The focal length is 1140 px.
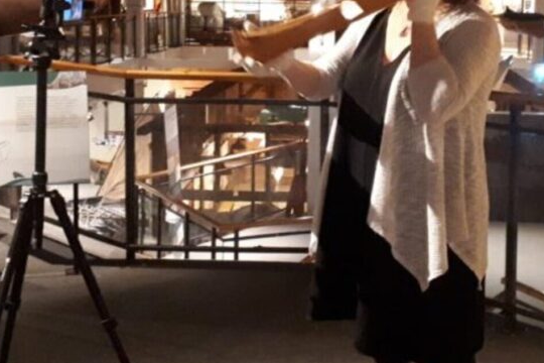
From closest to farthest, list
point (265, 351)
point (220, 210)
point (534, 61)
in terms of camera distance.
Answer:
point (265, 351), point (220, 210), point (534, 61)

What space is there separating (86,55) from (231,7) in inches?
532

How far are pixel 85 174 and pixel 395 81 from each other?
2602 millimetres

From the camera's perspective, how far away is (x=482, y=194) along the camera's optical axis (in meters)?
2.28

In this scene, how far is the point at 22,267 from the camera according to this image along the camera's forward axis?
7.92 feet

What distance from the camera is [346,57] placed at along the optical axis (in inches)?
95.7

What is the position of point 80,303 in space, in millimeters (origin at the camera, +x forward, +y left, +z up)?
(4403, 748, -474)

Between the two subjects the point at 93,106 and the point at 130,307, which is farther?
the point at 93,106

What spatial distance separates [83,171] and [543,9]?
675 inches

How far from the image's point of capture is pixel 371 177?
90.4 inches

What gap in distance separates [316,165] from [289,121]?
31.0 inches

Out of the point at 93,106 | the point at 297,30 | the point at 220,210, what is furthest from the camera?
the point at 93,106

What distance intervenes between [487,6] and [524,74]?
50.2ft

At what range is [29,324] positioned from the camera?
4.12m

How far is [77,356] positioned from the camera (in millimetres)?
3774

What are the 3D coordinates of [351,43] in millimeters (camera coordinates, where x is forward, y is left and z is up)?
(2422, -167, 291)

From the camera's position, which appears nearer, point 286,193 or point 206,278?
point 206,278

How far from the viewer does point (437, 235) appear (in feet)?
7.11

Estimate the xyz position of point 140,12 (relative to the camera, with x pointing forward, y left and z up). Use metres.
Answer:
(19.52, 2.26, 2.90)

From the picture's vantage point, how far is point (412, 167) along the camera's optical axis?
7.17ft

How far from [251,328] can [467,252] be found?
197cm

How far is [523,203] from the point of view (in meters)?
9.96

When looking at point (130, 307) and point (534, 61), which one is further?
point (534, 61)
